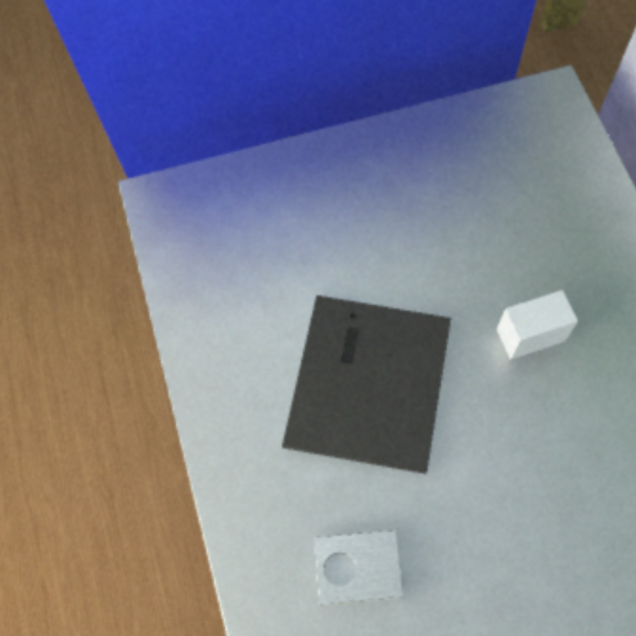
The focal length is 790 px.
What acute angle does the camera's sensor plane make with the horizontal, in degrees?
Around 24°.
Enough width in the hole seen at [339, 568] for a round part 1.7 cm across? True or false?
True.
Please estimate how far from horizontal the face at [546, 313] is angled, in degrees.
Around 0°.
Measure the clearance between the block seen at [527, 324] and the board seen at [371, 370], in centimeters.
Around 5.7 cm.
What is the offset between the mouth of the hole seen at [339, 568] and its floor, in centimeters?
Around 1.2 cm.
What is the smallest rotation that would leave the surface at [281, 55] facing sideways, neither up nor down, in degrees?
Around 0°.
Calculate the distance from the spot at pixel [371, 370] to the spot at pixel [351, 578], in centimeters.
Around 23.7 cm.
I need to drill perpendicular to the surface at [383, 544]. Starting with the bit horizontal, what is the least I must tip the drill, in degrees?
Around 90°.
